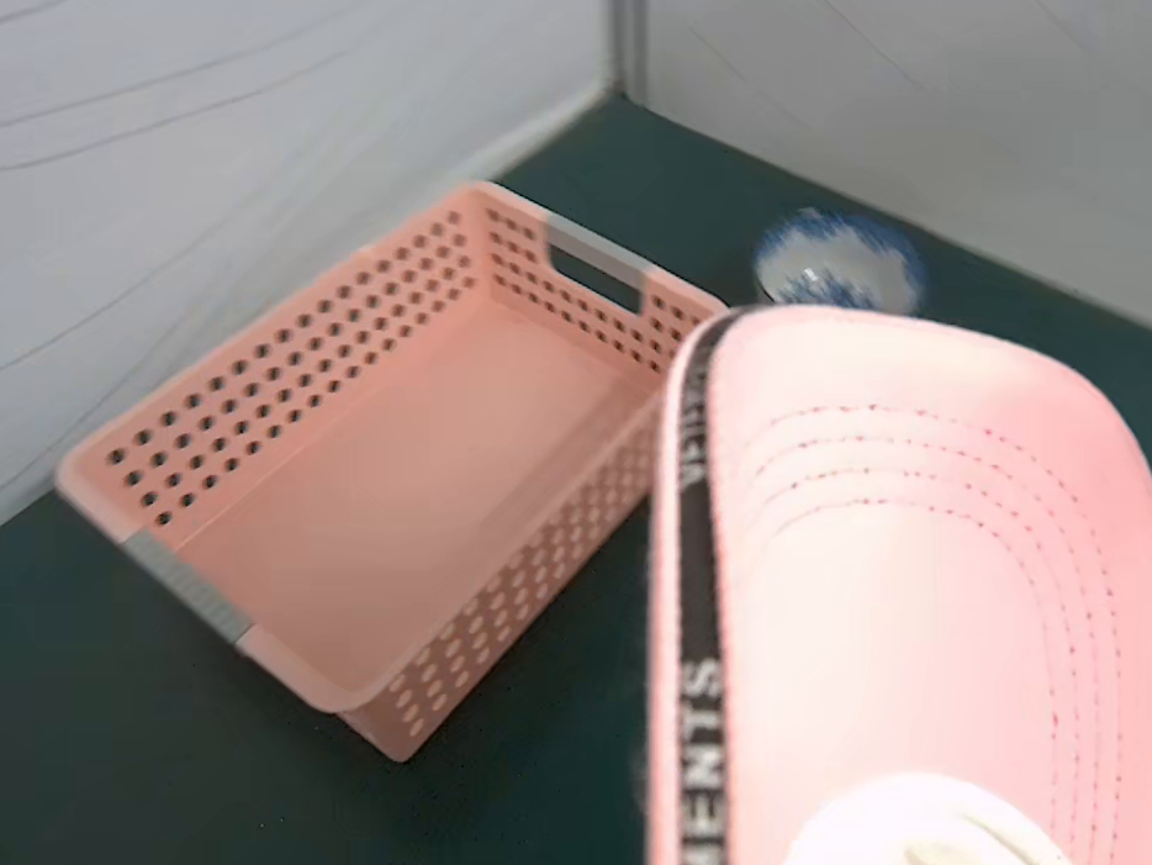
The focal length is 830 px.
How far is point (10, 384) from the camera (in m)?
0.466
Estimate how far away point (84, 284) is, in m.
0.477
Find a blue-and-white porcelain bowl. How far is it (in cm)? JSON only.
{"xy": [824, 258], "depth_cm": 58.9}
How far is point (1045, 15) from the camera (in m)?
0.578
